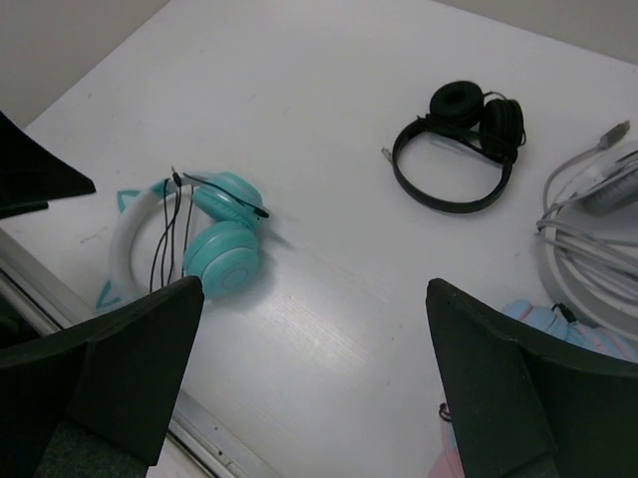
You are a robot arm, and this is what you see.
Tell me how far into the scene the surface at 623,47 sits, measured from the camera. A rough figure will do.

I'd say 54 cm.

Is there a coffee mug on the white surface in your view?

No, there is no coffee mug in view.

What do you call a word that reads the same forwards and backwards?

A palindrome

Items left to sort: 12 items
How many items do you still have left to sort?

12 items

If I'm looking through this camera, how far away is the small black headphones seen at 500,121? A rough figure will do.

It's 46 cm away.

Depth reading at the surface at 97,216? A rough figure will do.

The camera is 55 cm from the surface at 97,216.

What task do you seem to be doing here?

I seem to be picking up or sorting headphones on a white surface.

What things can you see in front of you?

I can see teal and white headphones with cat ears, black headphones, some pale blue and pink items, and a bundle of grey cables on a white surface.

